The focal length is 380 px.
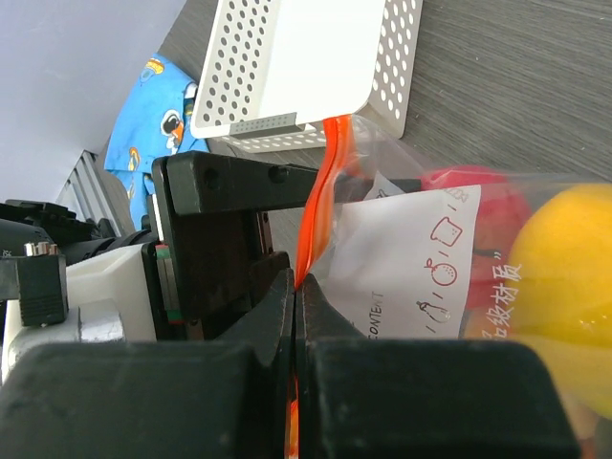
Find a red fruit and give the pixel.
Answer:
(501, 212)

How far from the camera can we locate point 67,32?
61.4cm

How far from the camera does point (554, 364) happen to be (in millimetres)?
199

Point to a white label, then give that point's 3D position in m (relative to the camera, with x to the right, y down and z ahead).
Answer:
[411,259], at (0.042, 0.010, 0.144)

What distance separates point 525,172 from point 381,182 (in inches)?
6.54

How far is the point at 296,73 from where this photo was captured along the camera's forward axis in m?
0.43

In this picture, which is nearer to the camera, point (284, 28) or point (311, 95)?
point (311, 95)

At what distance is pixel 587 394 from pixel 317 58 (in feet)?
1.23

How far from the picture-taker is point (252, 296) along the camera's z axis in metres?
0.17

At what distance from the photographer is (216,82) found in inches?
15.90

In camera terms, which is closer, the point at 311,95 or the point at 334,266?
the point at 334,266

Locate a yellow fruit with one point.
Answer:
[564, 259]

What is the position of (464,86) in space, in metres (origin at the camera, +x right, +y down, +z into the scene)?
(0.135, -0.122, 0.309)

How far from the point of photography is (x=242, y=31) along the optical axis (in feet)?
1.40

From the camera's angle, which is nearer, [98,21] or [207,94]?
[207,94]

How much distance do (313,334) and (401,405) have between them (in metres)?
0.05

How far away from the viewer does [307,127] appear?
0.31 metres

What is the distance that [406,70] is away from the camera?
0.33m

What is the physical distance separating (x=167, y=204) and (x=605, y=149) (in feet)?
0.90

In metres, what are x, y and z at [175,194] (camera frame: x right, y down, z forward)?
(-0.043, -0.014, 0.130)
